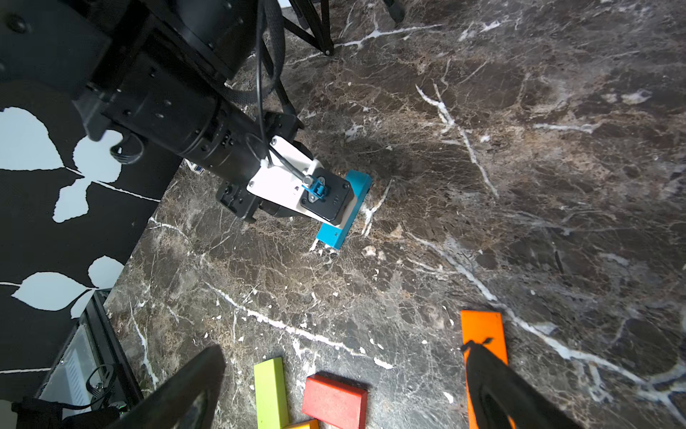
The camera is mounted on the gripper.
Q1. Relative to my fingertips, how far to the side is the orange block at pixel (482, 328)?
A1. right 112mm

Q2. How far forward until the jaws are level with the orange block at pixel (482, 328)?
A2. 72mm

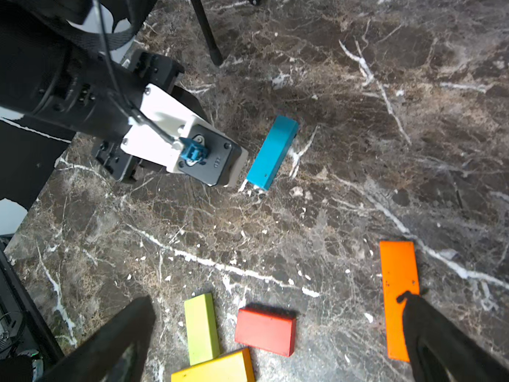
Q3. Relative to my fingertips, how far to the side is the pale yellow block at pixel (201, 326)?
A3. left 80mm

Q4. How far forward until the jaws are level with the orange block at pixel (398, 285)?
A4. 91mm

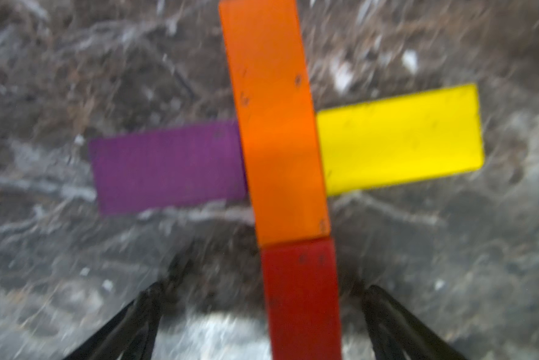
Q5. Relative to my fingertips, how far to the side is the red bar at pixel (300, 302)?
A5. right 17mm

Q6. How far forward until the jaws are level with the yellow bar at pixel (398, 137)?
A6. 14mm

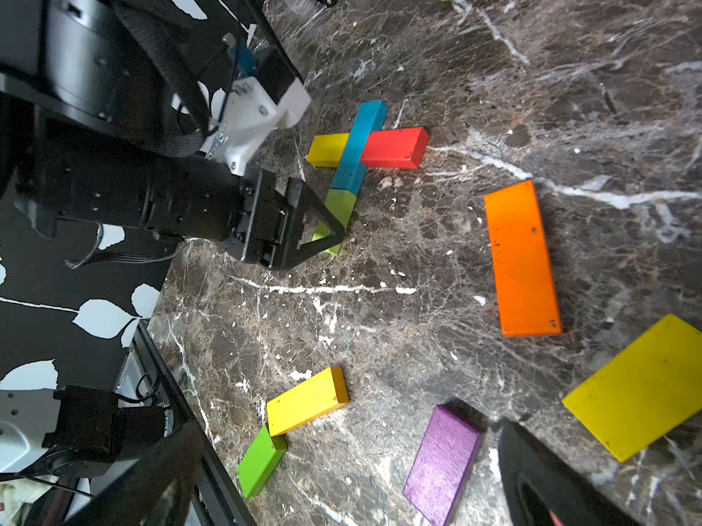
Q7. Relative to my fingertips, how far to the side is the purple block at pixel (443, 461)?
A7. right 60mm

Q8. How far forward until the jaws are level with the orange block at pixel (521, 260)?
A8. 99mm

